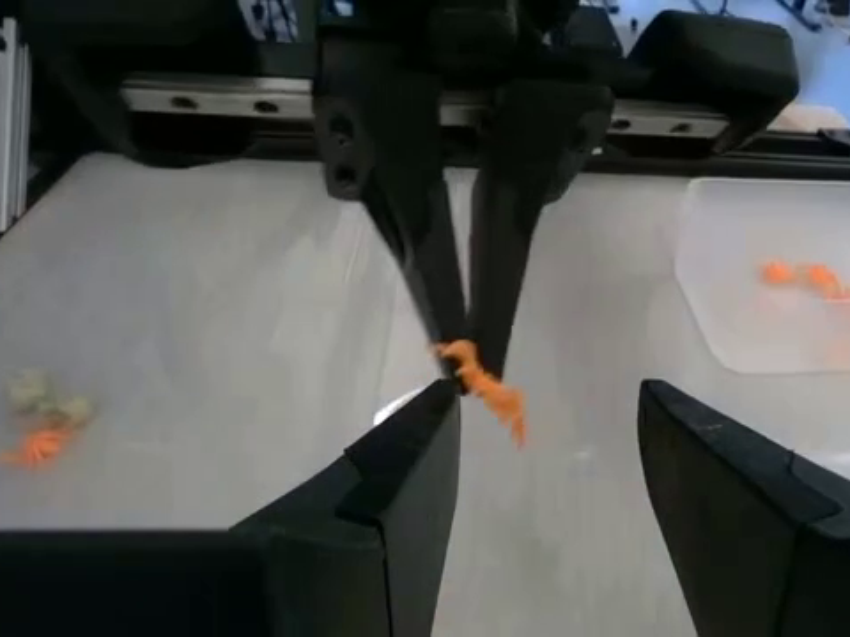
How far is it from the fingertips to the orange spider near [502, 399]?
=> about 3.0 cm
